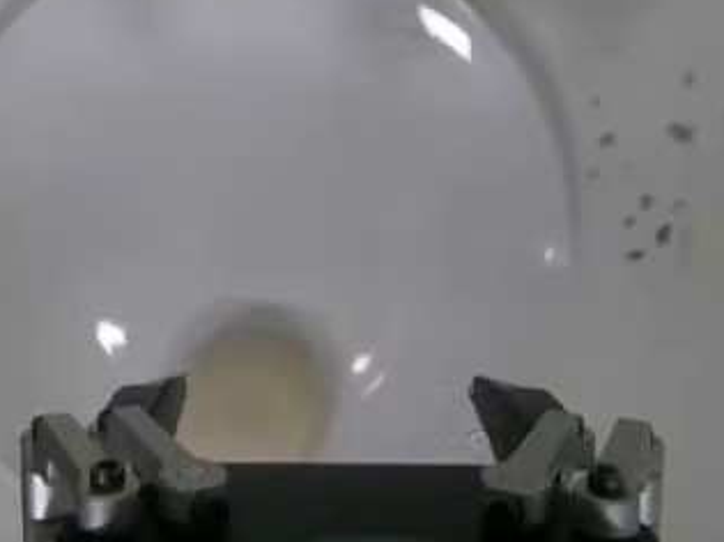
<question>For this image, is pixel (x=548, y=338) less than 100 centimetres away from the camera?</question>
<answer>Yep</answer>
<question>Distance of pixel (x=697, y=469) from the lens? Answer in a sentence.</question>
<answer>The depth of pixel (x=697, y=469) is 43.5 centimetres.</answer>
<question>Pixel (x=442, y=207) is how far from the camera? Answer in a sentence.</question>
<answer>From where the picture was taken, pixel (x=442, y=207) is about 39.5 centimetres away.</answer>
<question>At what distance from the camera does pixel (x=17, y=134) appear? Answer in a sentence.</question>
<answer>Along the camera's viewing axis, pixel (x=17, y=134) is 34.6 centimetres out.</answer>
